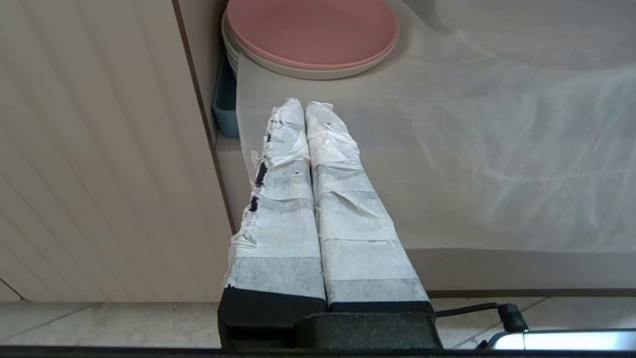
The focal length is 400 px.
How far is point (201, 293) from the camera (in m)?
0.640
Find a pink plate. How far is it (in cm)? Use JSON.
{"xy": [309, 19], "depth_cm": 48.9}
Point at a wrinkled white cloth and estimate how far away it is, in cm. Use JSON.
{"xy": [505, 117], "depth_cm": 40.6}
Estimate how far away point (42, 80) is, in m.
0.342
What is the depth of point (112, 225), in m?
0.498
